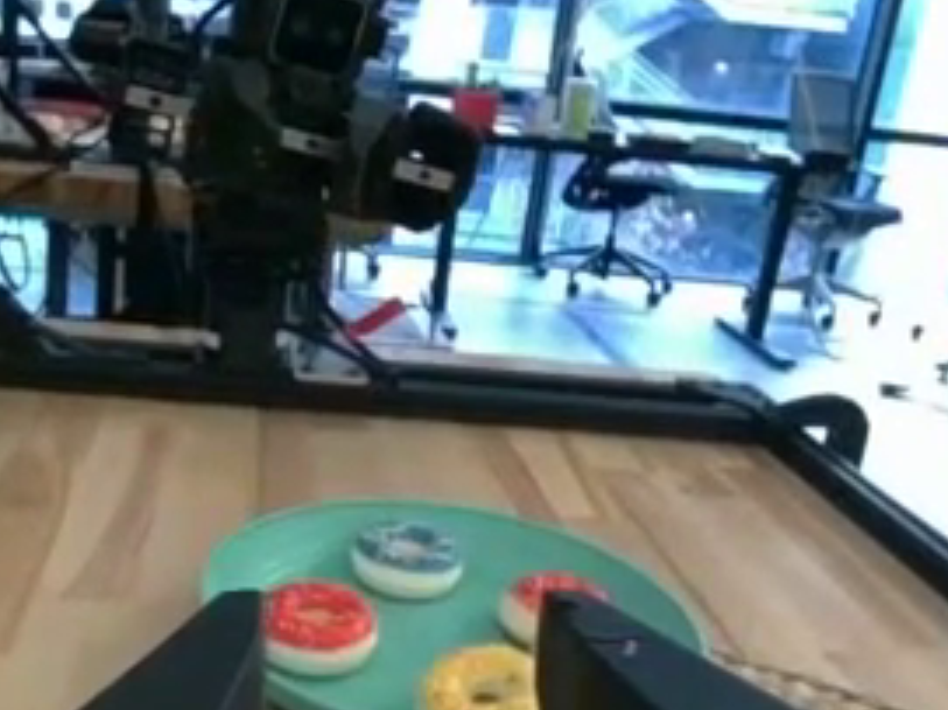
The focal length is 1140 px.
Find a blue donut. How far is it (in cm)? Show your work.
Position in the image: (404, 547)
Edges: (355, 547), (456, 547)
Apparent size = 456 - 355 = 101 px
Real size: about 4.6 cm
Depth = focal length * real size / apparent size = 1140 * 4.6 / 101 = 51.9 cm
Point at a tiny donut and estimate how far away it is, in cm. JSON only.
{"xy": [480, 687], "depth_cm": 40.0}
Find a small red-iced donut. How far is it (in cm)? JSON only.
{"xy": [316, 610], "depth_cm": 44.5}
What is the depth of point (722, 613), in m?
0.54
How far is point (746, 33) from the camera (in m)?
4.37
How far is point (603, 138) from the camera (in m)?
4.23
